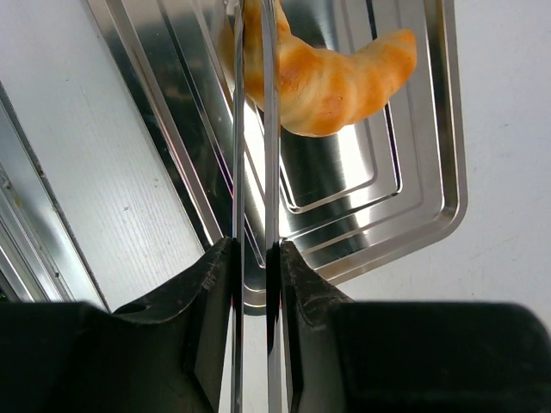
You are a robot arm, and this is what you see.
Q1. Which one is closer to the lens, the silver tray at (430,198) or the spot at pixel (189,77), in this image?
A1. the spot at pixel (189,77)

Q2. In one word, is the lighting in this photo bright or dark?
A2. Bright

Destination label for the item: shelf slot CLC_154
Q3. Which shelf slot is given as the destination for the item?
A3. The item should go to shelf slot CLC_154.

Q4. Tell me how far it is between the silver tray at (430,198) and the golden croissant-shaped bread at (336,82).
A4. approx. 0.206 metres

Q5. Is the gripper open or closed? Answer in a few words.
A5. Nearly closed, with a narrow gap.

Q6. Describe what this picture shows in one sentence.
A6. A dark gripper with two thin fingers reaches over a golden, croissant-shaped piece of bread on a shiny metal tray, which sits on a white surface.

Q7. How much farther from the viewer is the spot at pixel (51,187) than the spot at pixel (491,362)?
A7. approx. 0.229 metres

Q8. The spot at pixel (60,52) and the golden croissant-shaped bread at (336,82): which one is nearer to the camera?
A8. the golden croissant-shaped bread at (336,82)

